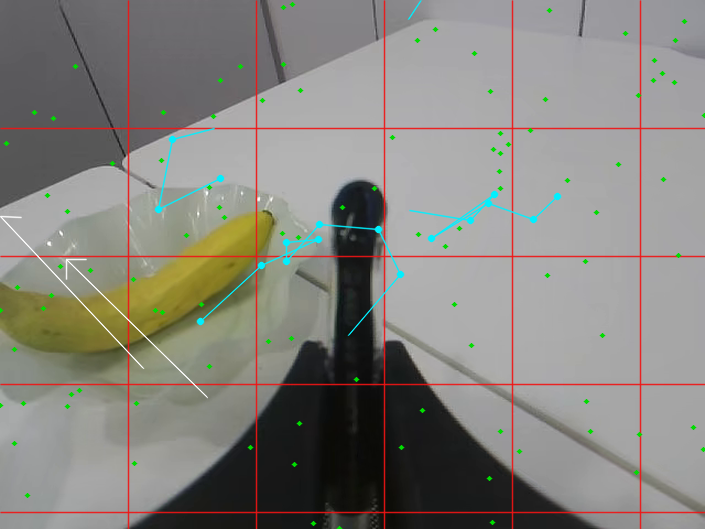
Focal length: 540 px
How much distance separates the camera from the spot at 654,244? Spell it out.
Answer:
Forty-one centimetres.
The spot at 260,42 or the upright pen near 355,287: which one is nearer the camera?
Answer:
The upright pen near 355,287.
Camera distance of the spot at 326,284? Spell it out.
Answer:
Forty-three centimetres.
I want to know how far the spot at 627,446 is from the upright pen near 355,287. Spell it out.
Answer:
Twenty-six centimetres.
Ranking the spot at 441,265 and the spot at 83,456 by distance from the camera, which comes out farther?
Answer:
The spot at 441,265.
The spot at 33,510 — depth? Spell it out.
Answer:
Thirty centimetres.
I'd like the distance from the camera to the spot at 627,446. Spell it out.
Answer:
Twenty-eight centimetres.
